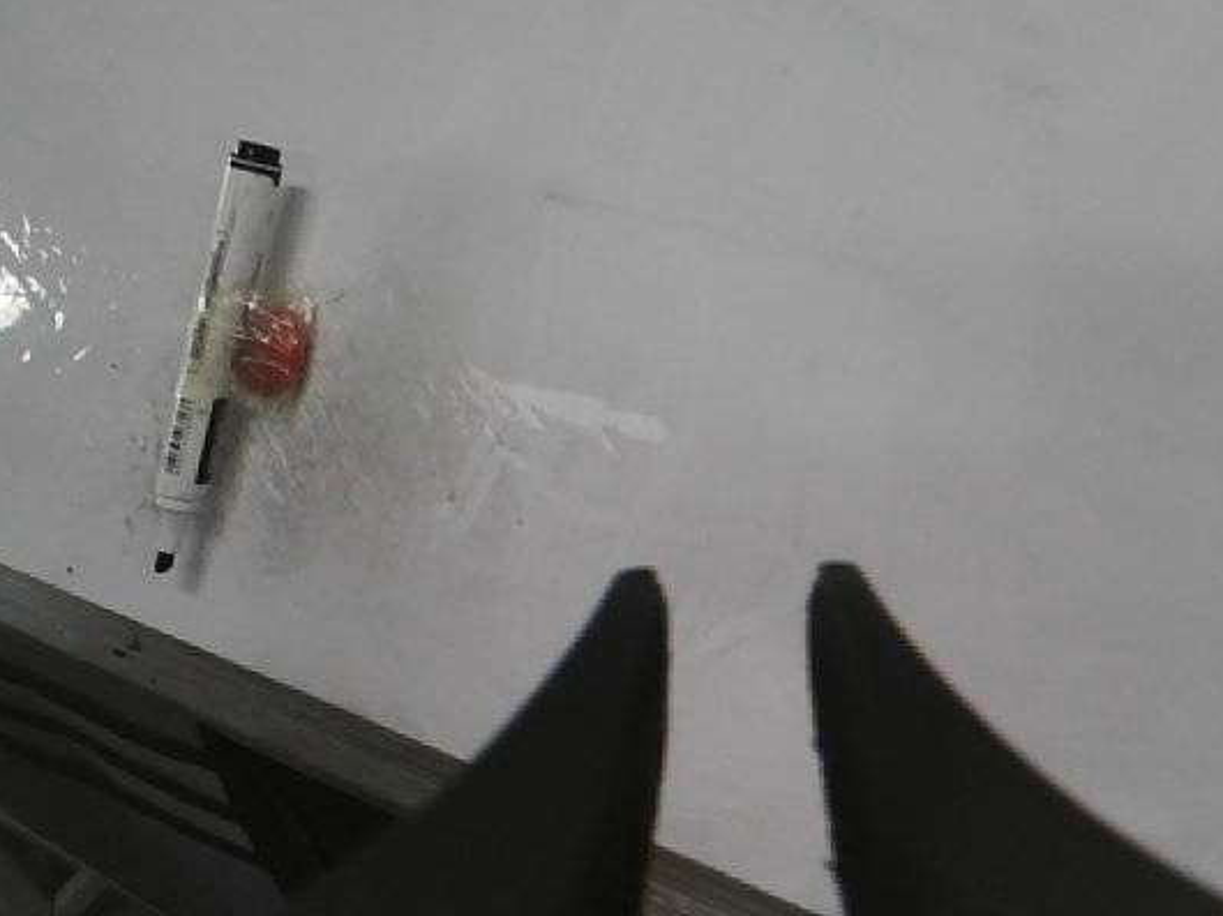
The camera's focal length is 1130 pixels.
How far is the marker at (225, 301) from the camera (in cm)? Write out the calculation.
Actual span: about 14.3 cm
Opposite edges: (162, 571), (262, 144)
Apparent span = sqrt((262 - 162)^2 + (571 - 144)^2) = 439 px
Distance from the camera = focal length * actual span / apparent span = 1130 * 14.3 / 439 = 36.8 cm
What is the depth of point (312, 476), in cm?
35.9
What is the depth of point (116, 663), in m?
0.381
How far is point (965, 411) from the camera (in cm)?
27.0
